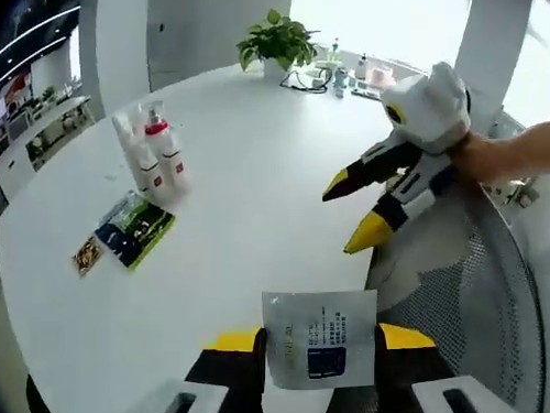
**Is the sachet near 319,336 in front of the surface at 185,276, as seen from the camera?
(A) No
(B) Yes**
B

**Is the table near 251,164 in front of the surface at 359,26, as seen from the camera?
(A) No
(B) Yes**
B

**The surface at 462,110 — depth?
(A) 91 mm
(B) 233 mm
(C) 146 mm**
C

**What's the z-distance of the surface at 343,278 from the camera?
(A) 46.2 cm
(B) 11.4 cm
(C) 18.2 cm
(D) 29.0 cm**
D

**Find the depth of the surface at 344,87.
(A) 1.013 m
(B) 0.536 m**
A

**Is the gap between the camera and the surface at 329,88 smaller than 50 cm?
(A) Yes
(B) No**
B

